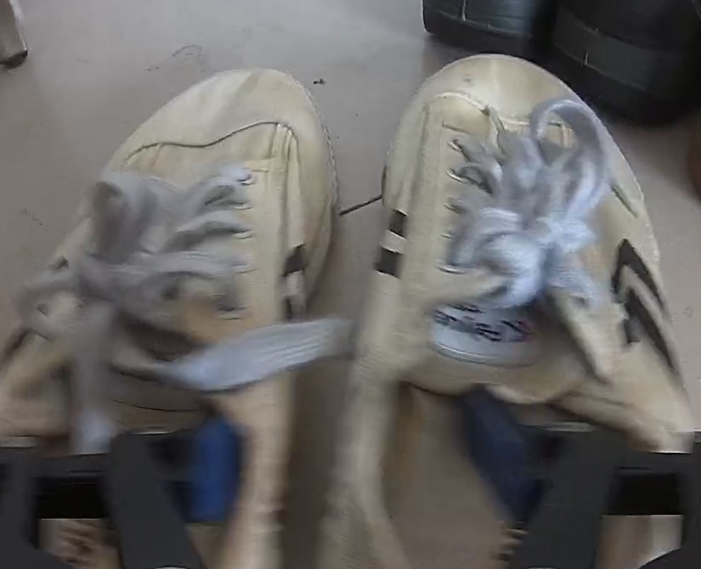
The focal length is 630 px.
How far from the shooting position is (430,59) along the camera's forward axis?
297 millimetres

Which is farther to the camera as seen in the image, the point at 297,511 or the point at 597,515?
the point at 297,511

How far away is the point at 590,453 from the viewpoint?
84 millimetres

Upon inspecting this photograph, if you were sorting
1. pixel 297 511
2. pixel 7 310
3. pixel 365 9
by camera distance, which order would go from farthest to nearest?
pixel 365 9
pixel 7 310
pixel 297 511

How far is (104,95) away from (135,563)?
28.6 cm

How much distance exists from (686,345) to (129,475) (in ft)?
0.60

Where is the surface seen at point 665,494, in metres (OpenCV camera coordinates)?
(0.043, 0.029, 0.076)

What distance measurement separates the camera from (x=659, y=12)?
0.22 m

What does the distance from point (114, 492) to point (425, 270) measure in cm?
8.1

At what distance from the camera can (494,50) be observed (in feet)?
0.92

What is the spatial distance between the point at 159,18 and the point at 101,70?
0.06 metres

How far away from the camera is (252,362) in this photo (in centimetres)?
12.5

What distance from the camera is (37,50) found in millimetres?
335

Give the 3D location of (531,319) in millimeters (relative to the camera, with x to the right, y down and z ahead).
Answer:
(38, 8, 129)

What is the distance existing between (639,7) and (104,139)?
243 mm

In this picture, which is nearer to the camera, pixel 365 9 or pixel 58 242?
pixel 58 242

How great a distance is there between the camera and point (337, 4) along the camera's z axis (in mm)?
337

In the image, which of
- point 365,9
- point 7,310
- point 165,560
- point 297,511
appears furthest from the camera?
point 365,9

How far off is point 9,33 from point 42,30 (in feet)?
0.14

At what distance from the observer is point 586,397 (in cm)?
12.2

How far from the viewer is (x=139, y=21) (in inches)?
13.50

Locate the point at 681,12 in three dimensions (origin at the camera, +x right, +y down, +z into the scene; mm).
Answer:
(135, -110, 218)
